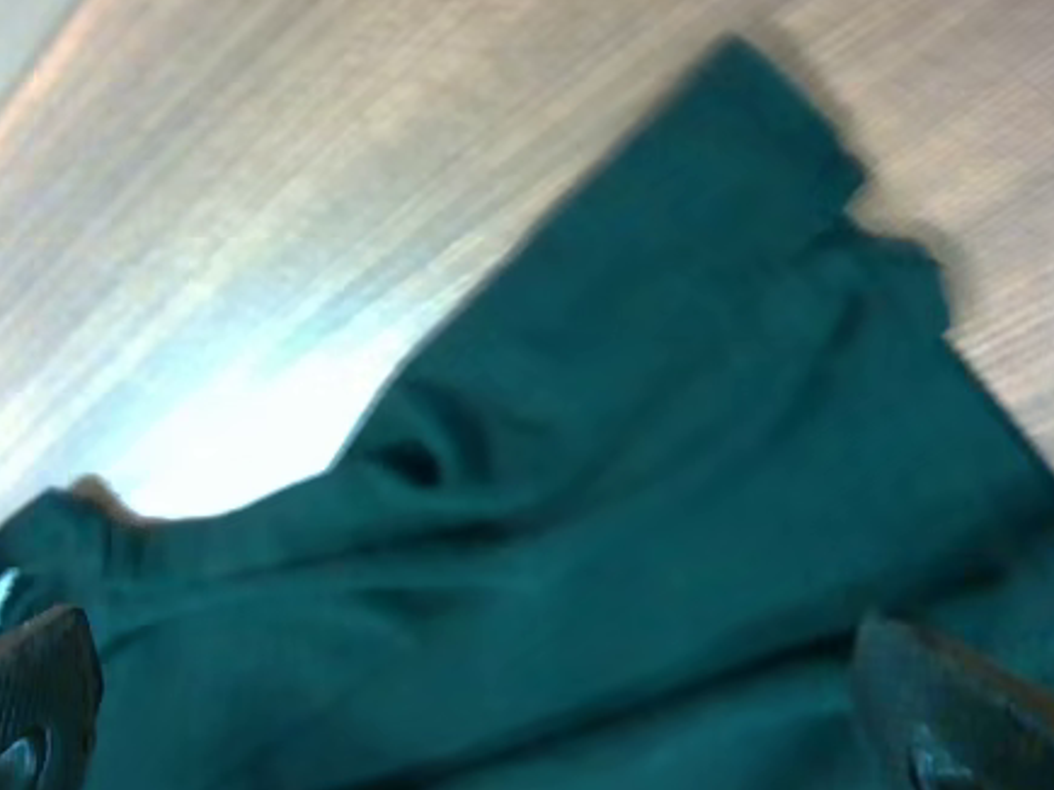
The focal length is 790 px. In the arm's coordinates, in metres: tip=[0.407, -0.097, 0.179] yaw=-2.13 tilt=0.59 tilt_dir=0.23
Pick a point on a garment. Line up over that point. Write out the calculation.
Garment: at (689, 461)
Where the gripper would land: (735, 453)
Error right in the picture: about -0.015 m
Error up in the picture: about -0.004 m
Picture right, in the arm's axes = (cos(yaw), sin(yaw)) = (cos(-2.13), sin(-2.13)) = (-0.531, -0.848)
Picture up, in the arm's axes = (-sin(yaw), cos(yaw)) = (0.848, -0.531)
Move = error right * picture right + error up * picture up = -0.015 * (-0.531, -0.848) + (-0.004) * (0.848, -0.531) = (0.005, 0.015) m
New position = tip + move = (0.407, -0.097) + (0.005, 0.015) = (0.412, -0.082) m
Length of the move = sqrt(0.005^2 + 0.015^2) = 0.016 m
Lined up before moving (within 0.02 m)? 0.016 < 0.02, so yes
